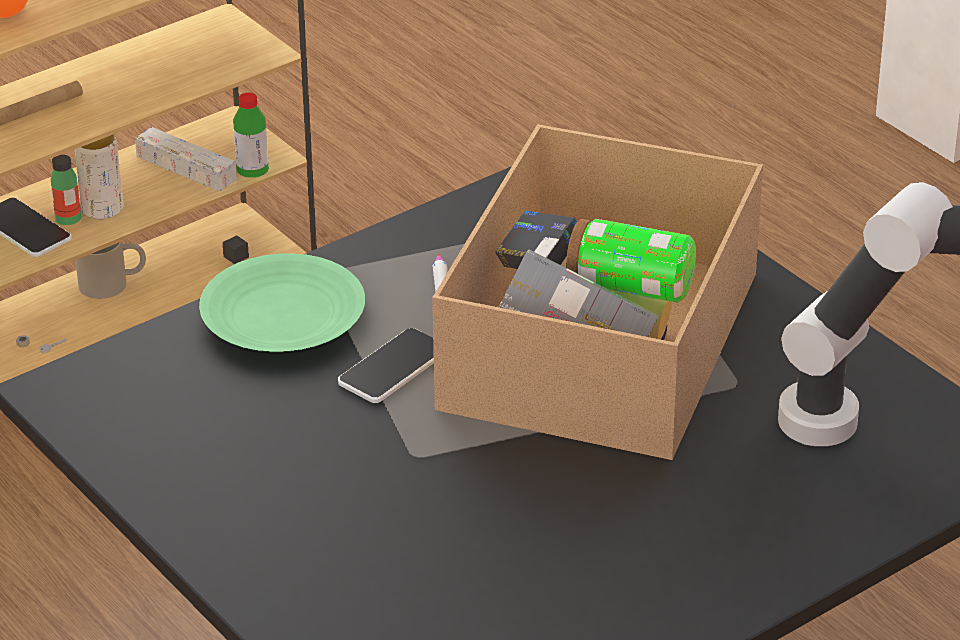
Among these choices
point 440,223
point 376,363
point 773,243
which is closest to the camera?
point 376,363

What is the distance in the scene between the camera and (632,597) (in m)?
2.999

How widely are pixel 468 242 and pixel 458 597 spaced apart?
479 mm

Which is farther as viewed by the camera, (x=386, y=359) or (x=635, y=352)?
(x=386, y=359)

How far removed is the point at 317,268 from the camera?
3482mm

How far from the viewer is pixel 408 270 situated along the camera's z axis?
350.4 centimetres

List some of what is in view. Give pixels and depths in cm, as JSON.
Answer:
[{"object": "plate", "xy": [282, 302], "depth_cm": 344.2}, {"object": "jar", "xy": [633, 259], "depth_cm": 321.4}]

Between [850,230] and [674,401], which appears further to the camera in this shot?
[850,230]

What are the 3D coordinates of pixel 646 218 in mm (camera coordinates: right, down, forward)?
(217, -132, 3492)

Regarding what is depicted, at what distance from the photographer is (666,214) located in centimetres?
347.8

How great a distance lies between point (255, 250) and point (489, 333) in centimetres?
150.9

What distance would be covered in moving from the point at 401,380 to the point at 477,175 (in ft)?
5.092

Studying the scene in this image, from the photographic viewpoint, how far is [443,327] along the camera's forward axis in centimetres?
318.9

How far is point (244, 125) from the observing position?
14.369 ft

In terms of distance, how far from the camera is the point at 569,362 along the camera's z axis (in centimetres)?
315.5

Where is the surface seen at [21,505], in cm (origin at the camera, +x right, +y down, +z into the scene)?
(-70.0, 28.3, 409.5)

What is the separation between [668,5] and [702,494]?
2.312 meters

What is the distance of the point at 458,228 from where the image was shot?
3583 millimetres
